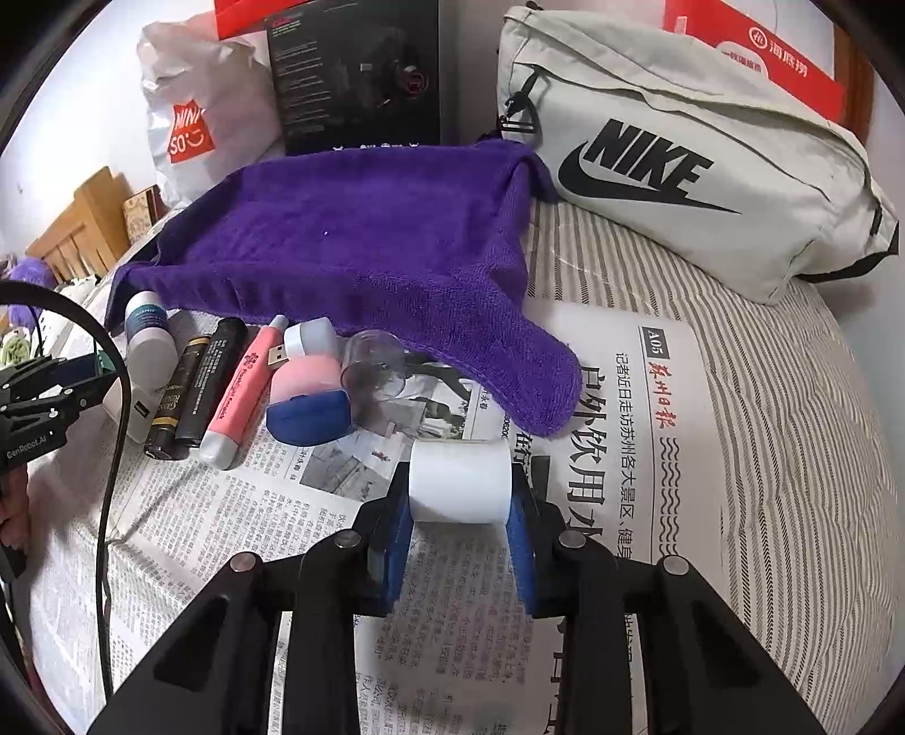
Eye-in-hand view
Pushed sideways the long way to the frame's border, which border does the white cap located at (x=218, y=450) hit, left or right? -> right
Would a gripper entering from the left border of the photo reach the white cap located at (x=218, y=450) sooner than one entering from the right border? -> yes
